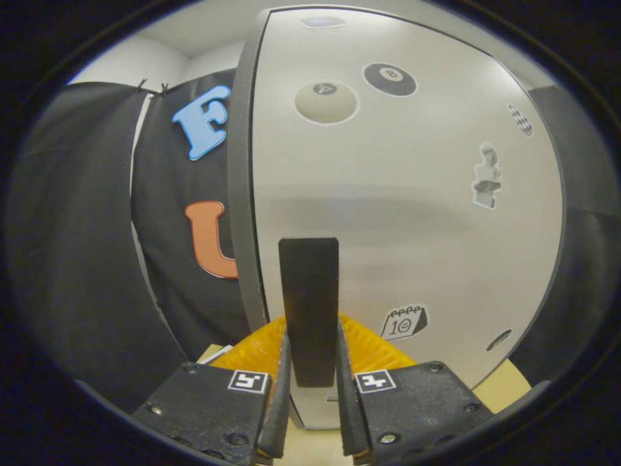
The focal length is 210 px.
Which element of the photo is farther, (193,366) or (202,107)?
(202,107)

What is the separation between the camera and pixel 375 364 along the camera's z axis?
0.254 feet

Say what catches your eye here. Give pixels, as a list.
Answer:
- shoe cabinet door (406, 213)

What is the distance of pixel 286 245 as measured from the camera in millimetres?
111

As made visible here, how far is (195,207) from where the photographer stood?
702 mm

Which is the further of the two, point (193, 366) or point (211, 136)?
point (211, 136)

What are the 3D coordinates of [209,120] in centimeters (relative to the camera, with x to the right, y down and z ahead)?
(-44.5, -57.7, 73.7)

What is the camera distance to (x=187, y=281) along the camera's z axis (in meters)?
0.68

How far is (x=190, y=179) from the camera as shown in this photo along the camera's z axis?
29.14 inches

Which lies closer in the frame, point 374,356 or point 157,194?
point 374,356

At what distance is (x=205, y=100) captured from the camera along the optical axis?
731 millimetres

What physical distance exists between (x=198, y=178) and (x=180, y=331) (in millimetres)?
732

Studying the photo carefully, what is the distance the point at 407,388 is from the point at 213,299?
2.486 feet

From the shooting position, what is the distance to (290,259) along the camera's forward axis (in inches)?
4.40

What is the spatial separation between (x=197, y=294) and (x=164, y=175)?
0.59m

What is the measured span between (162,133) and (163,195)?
0.43 metres

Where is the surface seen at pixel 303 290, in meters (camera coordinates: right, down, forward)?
(-0.004, 0.037, 0.114)

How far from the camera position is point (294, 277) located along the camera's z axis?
113 mm
